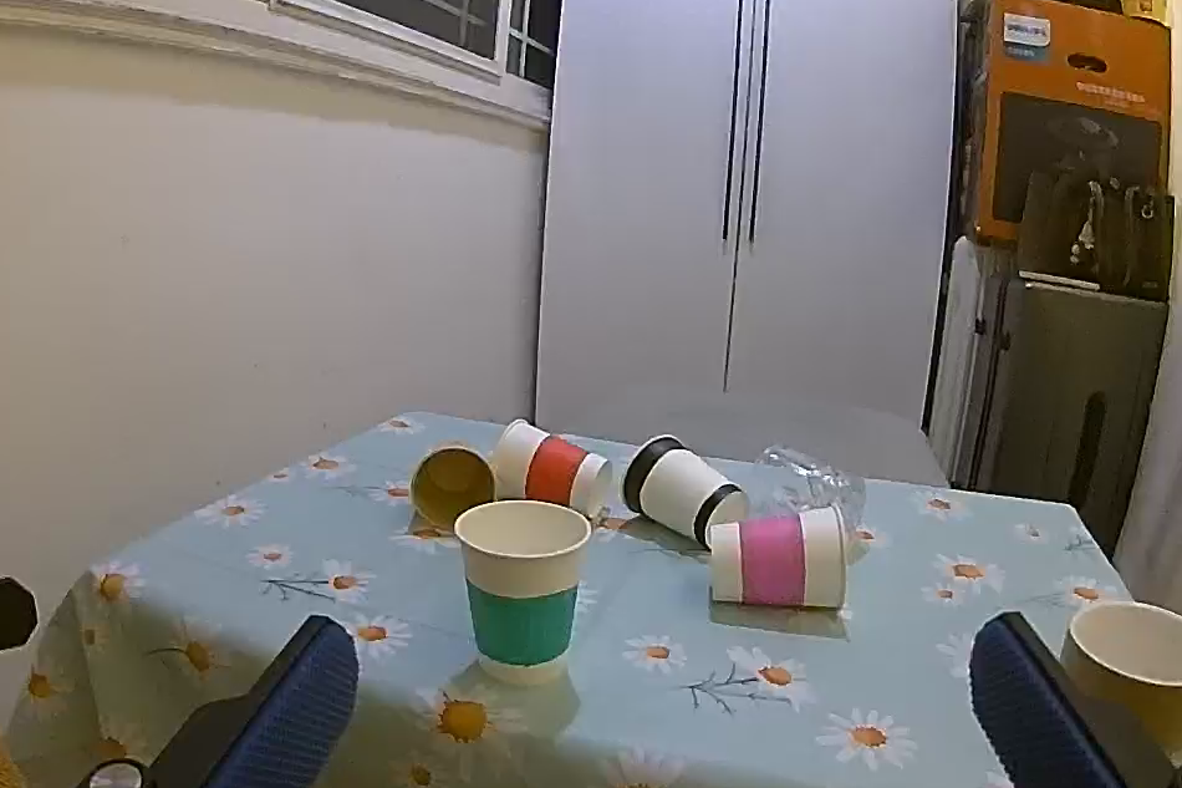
**Question:** Copying the photo's arrangement of the red-sleeved cup @ x=531, y=461 and the pink-sleeved cup @ x=774, y=557 onto a shelf, which side would the red-sleeved cup @ x=531, y=461 occupy, right or left?
**Answer:** Left.

**Question:** Should a gripper that must stay clear of the pink-sleeved cup @ x=774, y=557 avoid moving left from the green-sleeved paper cup @ x=545, y=574, as seen by the camera?
**Answer:** No.

**Question:** Would the green-sleeved paper cup @ x=545, y=574 need a longer hook than the red-sleeved cup @ x=531, y=461 to pull it in to the camera?
**Answer:** No.

**Question:** If the green-sleeved paper cup @ x=545, y=574 and the red-sleeved cup @ x=531, y=461 were lined up directly in front of the lens without changing how far each is from it, which would stay fully visible, the green-sleeved paper cup @ x=545, y=574 or the red-sleeved cup @ x=531, y=461?
**Answer:** The green-sleeved paper cup.

